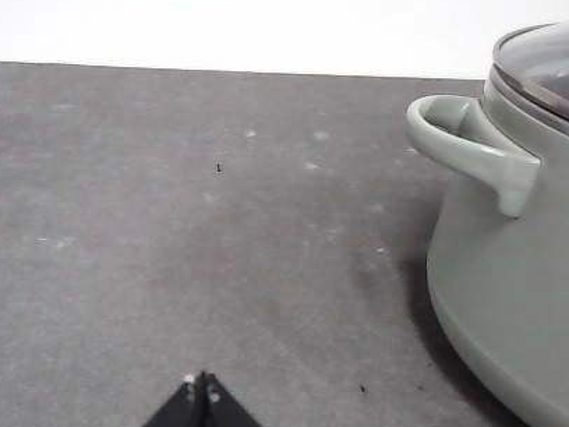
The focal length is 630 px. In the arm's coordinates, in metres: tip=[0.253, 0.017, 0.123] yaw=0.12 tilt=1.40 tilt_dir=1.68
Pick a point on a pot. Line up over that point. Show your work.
Pot: pixel (548, 254)
Spot straight below the gripper: below the image
Gap right in the image ≈ 0.130 m
Gap up in the image ≈ 0.105 m
Image right, in the arm's axes = (cos(yaw), sin(yaw)) = (cos(0.12), sin(0.12)) = (0.993, 0.120)
Image up, in the arm's axes = (-sin(yaw), cos(yaw)) = (-0.120, 0.993)
Move = gap right * image right + gap up * image up = 0.130 * (0.993, 0.120) + 0.105 * (-0.120, 0.993) = (0.116, 0.120) m
Goal = tip + move = (0.253, 0.017) + (0.116, 0.120) = (0.369, 0.137) m
Length of the move = sqrt(0.116^2 + 0.120^2) = 0.167 m
Already lined up (within 0.02 m)? 0.167 >= 0.02, so no
